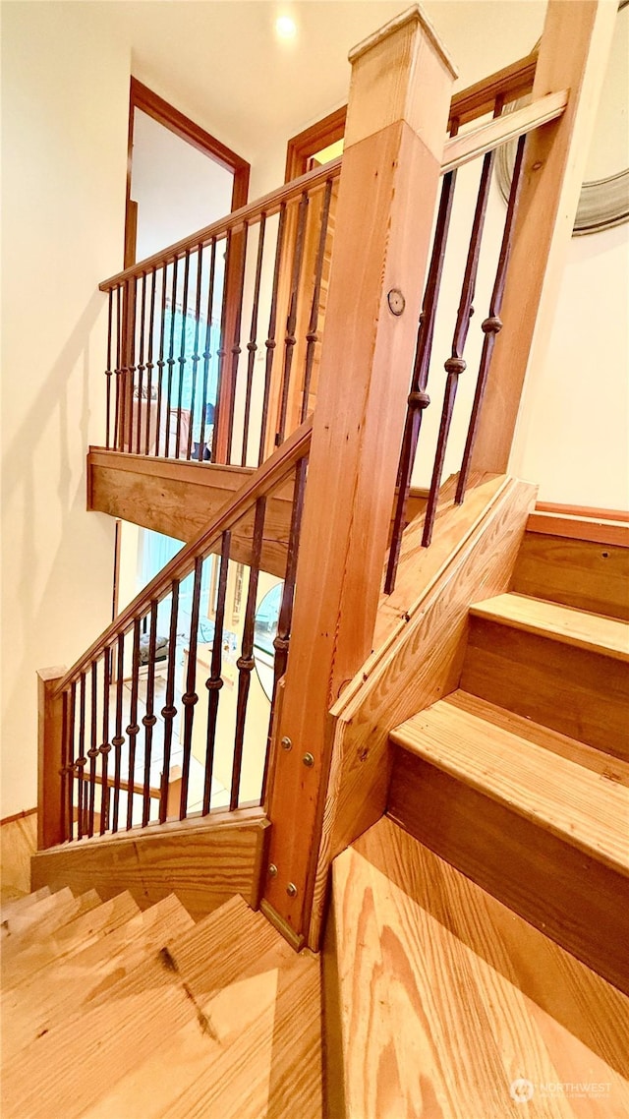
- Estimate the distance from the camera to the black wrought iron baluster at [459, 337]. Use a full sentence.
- The camera depth at the black wrought iron baluster at [459, 337] is 95.1 centimeters.
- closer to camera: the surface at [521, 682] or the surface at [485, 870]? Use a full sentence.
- Looking at the surface at [521, 682] and the surface at [485, 870], the camera sits closer to the surface at [485, 870].
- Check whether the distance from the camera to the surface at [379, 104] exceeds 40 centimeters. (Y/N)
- Y
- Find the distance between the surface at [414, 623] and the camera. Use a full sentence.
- Along the camera's viewing axis, the surface at [414, 623] is 89.7 centimeters out.
